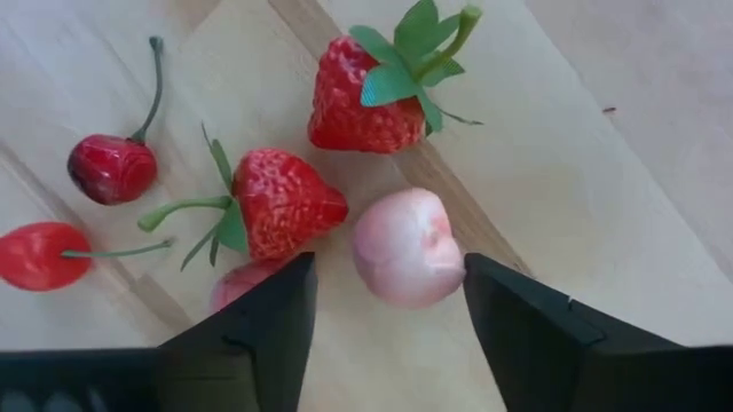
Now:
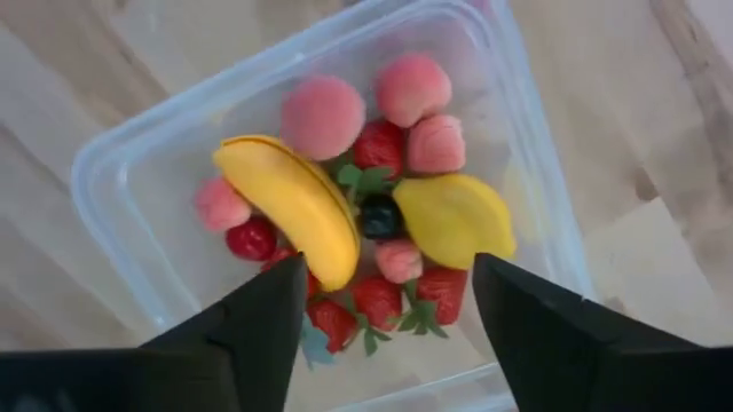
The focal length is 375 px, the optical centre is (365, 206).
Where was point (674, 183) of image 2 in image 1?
out of view
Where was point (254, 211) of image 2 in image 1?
out of view
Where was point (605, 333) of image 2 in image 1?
on the gripper
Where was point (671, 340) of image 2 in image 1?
on the gripper
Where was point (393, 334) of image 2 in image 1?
out of view
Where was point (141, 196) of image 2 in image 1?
out of view
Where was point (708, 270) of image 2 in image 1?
out of view
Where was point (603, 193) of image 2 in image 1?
out of view
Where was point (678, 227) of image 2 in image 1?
out of view
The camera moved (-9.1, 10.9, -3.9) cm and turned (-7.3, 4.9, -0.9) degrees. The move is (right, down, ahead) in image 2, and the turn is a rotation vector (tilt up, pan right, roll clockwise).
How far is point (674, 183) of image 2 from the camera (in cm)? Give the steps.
In image 1: out of view, so can't triangulate
Depth by eye ≈ 19.3 cm
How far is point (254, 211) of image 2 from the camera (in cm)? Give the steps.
In image 1: out of view, so can't triangulate
Depth by eye ≈ 18.9 cm
